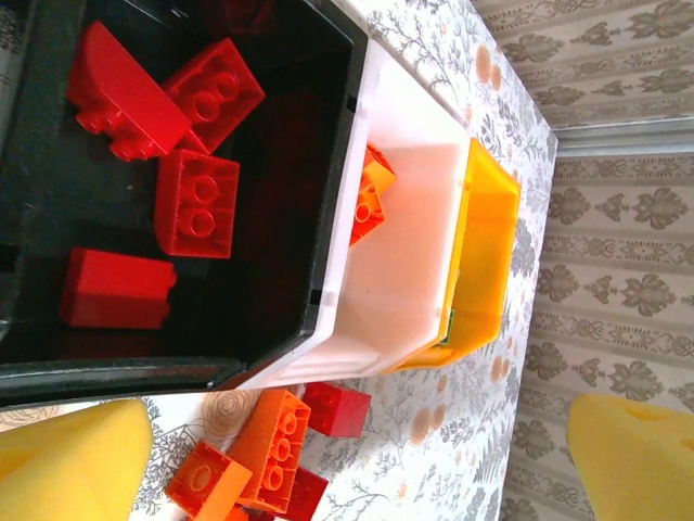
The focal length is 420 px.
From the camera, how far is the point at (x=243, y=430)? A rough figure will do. 26 centimeters
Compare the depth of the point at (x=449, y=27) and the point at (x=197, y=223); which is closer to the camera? the point at (x=197, y=223)
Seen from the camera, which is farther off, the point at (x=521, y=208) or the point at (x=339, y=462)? the point at (x=521, y=208)
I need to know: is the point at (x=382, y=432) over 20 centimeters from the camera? yes
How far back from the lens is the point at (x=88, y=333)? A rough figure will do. 18 centimeters
